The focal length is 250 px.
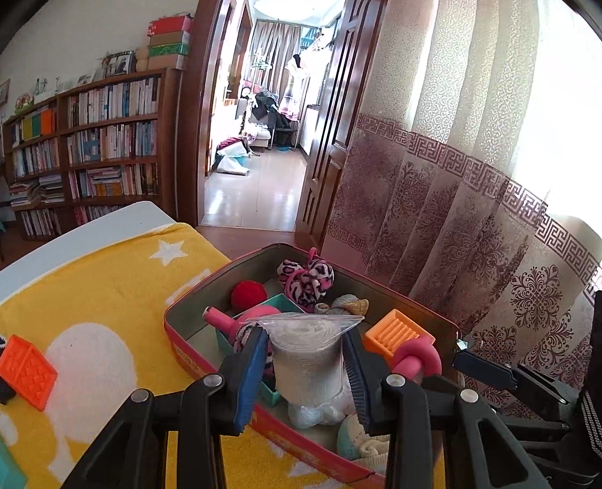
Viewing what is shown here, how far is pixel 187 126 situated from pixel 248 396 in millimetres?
1594

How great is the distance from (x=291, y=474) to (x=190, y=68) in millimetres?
1670

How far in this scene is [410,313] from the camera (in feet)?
0.801

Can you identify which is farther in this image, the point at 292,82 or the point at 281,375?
the point at 292,82

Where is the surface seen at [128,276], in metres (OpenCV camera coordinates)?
(-0.244, 0.039, 0.291)

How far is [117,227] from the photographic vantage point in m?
0.404

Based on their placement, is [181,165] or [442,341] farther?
[181,165]

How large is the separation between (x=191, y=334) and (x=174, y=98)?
4.711 ft

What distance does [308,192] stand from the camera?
1557 millimetres

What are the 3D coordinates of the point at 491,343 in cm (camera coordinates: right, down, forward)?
(43.0, 21.0, 40.6)

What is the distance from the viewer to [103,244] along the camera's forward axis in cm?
35.0

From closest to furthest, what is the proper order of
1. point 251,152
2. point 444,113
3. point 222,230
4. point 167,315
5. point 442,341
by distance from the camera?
point 167,315, point 442,341, point 444,113, point 222,230, point 251,152

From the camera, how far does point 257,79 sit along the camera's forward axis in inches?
160.26

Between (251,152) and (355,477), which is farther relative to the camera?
(251,152)

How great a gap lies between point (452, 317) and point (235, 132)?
12.557 feet

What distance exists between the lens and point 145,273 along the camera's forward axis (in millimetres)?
304

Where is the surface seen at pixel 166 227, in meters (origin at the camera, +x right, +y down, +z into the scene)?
(-0.232, -0.033, 0.388)

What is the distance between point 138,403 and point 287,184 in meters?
2.971

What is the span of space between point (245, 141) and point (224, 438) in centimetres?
346.6

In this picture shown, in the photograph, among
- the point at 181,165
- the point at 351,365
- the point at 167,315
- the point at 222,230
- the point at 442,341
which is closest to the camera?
the point at 351,365

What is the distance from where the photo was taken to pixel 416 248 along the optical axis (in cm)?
48.8

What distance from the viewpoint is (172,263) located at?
1.083 feet

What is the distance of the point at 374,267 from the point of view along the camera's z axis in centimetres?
63.8
